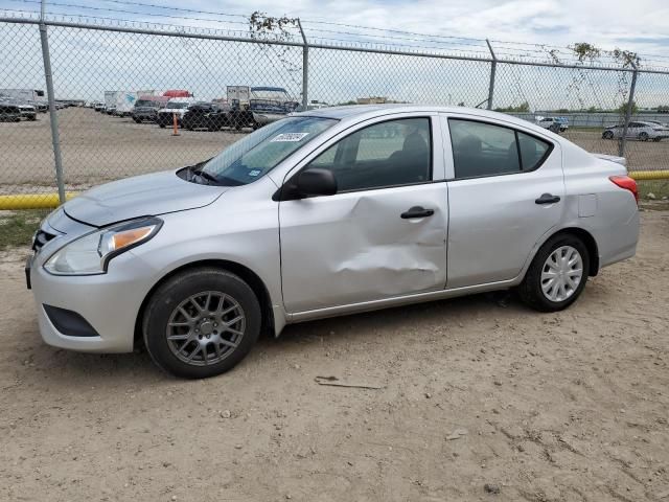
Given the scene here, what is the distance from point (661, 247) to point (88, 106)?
7281mm

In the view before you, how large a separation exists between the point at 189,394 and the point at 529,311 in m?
2.80

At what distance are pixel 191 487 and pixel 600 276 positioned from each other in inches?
180

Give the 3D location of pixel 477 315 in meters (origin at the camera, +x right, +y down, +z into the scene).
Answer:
(1.14, 0.51, 4.70)

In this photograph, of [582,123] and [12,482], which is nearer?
[12,482]

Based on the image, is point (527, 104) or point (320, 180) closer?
point (320, 180)

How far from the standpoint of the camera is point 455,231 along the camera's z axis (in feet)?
13.5

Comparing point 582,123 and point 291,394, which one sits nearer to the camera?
point 291,394

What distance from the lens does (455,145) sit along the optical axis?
166 inches

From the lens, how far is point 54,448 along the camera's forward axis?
9.52 ft

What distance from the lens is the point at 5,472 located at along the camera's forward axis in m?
2.70

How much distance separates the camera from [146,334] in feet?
11.0

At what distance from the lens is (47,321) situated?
3.40 metres

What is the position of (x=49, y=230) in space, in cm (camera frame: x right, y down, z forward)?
(-175, -13, 362)

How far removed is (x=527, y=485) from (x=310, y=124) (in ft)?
8.76

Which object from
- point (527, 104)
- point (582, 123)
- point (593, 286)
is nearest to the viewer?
point (593, 286)

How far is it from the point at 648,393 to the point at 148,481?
2843 mm

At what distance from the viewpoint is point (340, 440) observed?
9.84 feet

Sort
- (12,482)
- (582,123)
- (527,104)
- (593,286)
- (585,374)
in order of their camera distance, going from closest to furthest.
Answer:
(12,482) → (585,374) → (593,286) → (527,104) → (582,123)

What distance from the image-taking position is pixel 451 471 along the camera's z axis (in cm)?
277

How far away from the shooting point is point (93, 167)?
1347 cm

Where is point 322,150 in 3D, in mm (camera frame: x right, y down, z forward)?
(-78, -653, 3811)

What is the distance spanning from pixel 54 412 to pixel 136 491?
92cm
